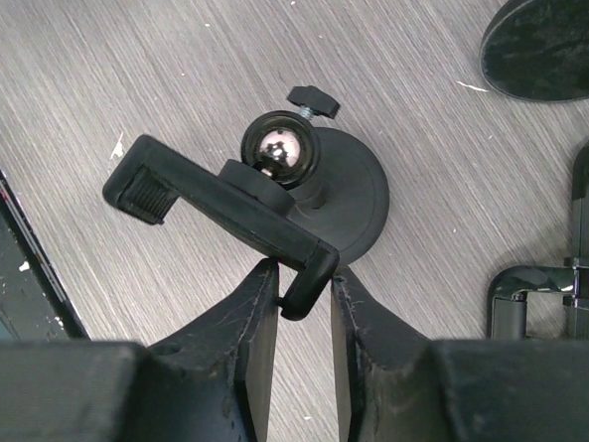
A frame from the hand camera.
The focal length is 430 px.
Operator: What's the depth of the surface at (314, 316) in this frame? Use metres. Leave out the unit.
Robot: 0.344
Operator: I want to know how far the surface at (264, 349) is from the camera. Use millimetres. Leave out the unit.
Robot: 98
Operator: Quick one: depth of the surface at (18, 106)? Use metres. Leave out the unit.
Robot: 0.378
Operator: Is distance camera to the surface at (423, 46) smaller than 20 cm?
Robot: no
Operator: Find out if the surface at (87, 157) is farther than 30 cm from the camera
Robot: yes
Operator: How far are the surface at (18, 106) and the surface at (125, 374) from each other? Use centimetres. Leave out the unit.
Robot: 42.5
